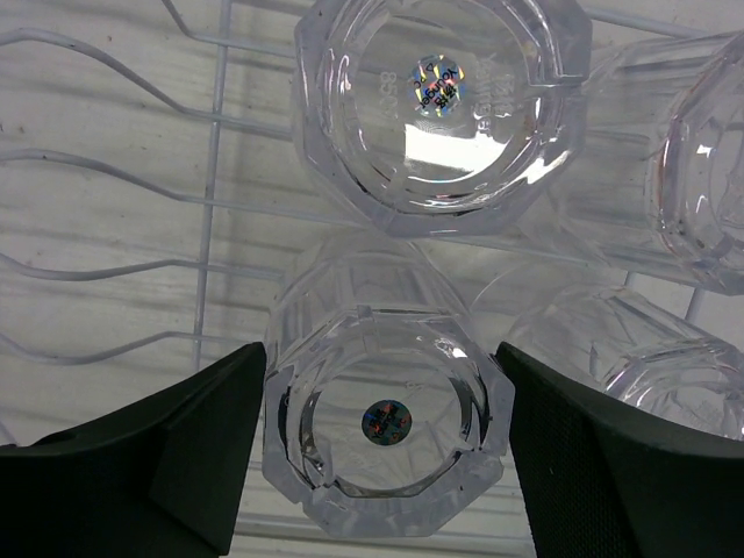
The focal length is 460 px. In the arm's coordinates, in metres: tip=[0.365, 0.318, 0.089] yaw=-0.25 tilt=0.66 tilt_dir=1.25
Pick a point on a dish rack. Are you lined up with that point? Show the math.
Dish rack: at (158, 202)
Spot straight below the gripper: (377, 341)
Offset right in the picture ≈ -0.095 m
Offset up in the picture ≈ 0.043 m
Picture right, in the arm's axes = (cos(yaw), sin(yaw)) = (cos(-0.25), sin(-0.25)) = (0.969, -0.247)
Picture up, in the arm's axes = (-sin(yaw), cos(yaw)) = (0.247, 0.969)
Move = offset right * picture right + offset up * picture up = -0.095 * (0.969, -0.247) + 0.043 * (0.247, 0.969) = (-0.081, 0.065) m
Target = tip + move = (0.365, 0.318) + (-0.081, 0.065) = (0.284, 0.383) m
Length of the move = sqrt((-0.081)^2 + 0.065^2) = 0.104 m
Lined up (within 0.02 m)? 0.104 >= 0.02, so no
